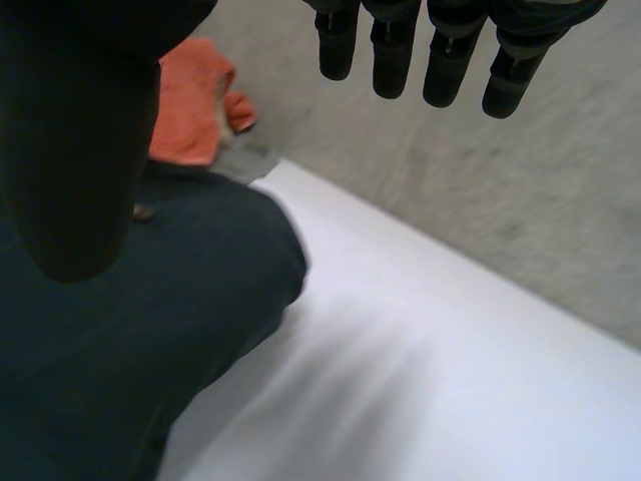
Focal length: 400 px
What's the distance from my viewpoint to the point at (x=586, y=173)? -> Its depth is about 0.537 meters.
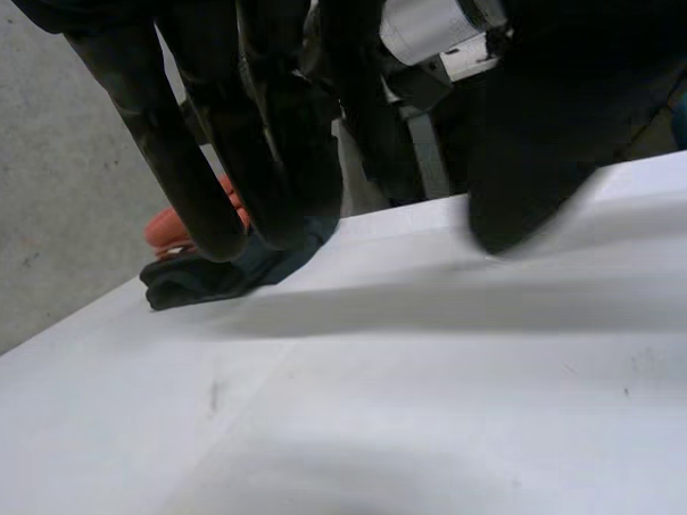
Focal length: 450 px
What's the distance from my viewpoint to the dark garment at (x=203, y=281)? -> Its depth is about 0.533 meters.
